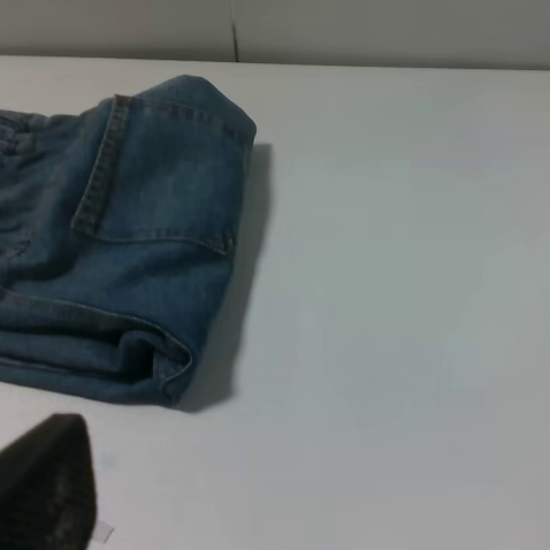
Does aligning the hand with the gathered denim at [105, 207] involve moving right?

No.

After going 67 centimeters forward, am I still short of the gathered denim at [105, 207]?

No.

